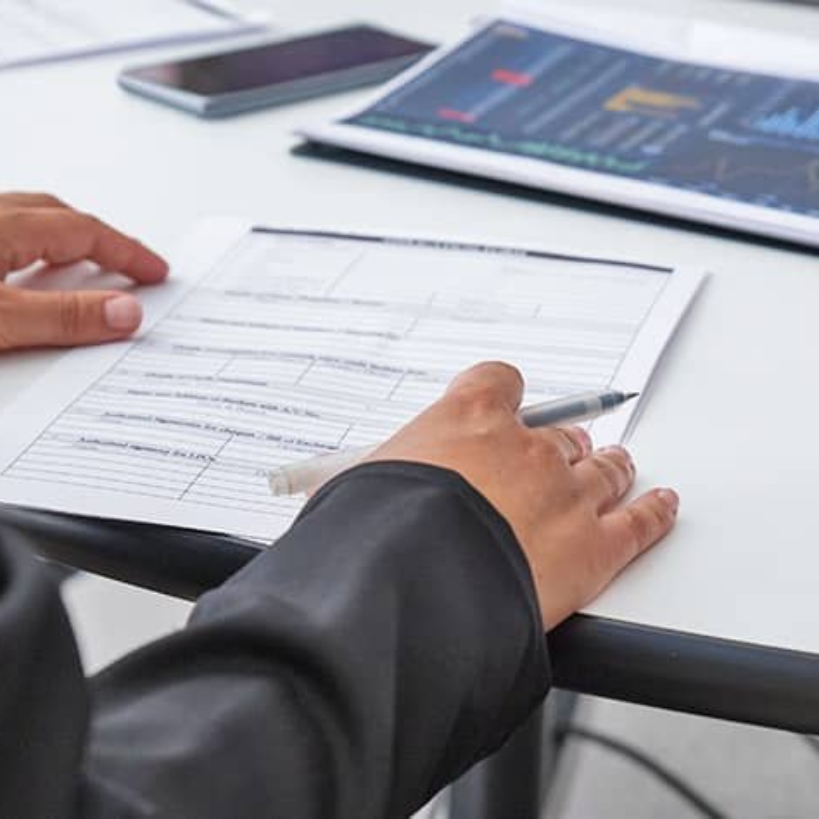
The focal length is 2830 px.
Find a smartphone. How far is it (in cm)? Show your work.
Position in the image: (275, 71)
Endpoints: (120, 85), (431, 47)
Size in pixels = √((431 - 120)² + (85 - 47)²) = 313 px
True size ≈ 15.0 cm
Depth = focal length × true size / size in pixels = 2830 × 15.0 / 313 = 135.6 cm
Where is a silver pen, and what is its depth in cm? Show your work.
Position in the image: (529, 419)
Endpoints: (273, 481), (636, 394)
Size in pixels = √((636 - 273)² + (481 - 394)²) = 373 px
True size ≈ 12.9 cm
Depth = focal length × true size / size in pixels = 2830 × 12.9 / 373 = 97.9 cm
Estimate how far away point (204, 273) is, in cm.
113.3
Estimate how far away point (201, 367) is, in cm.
105.2
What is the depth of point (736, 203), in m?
1.173
